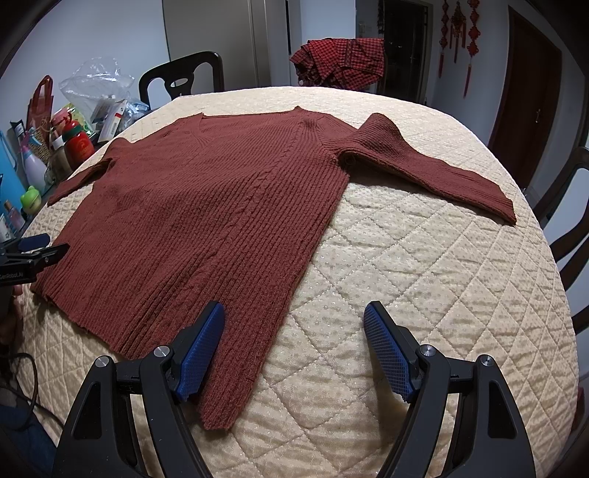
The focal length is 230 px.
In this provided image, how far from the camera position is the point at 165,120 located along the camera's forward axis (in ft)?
1.406

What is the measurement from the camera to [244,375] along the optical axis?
3.69 inches

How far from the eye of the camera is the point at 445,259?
0.450ft

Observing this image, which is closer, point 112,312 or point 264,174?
point 112,312

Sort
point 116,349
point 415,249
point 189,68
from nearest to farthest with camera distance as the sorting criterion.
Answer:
point 116,349 < point 415,249 < point 189,68

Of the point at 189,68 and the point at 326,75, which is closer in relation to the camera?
the point at 189,68

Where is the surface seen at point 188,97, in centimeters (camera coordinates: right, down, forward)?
(-34.8, -50.1, 58.3)

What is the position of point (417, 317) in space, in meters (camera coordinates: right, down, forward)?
(0.074, 0.042, 0.113)

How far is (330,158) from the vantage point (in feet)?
0.653

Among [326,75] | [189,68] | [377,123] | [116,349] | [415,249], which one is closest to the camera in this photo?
[116,349]

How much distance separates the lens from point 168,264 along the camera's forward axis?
0.136 m

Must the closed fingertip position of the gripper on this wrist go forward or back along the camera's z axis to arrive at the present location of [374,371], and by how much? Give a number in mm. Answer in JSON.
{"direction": "back", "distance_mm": 33}

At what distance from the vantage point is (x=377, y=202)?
177 millimetres

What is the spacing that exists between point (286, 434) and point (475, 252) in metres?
0.184

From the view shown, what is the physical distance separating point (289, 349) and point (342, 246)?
0.076m

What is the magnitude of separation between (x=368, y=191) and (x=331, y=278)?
9.6 cm

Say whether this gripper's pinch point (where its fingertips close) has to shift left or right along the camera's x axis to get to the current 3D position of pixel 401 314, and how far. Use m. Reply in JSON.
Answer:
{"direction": "right", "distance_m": 0.062}

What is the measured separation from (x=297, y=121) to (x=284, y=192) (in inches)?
6.83

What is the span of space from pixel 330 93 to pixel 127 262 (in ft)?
1.794

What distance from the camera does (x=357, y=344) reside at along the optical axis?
107mm

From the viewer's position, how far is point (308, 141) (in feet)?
0.749

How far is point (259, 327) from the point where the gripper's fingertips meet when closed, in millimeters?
27

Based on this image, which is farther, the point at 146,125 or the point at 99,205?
the point at 146,125

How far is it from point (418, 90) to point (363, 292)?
141.14 inches

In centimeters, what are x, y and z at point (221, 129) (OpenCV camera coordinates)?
(-10.7, -17.6, 29.8)

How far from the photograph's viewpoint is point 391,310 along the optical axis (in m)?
0.117

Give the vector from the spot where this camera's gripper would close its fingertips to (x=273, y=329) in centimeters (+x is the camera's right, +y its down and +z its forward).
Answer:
(-1.0, 0.7, -1.8)
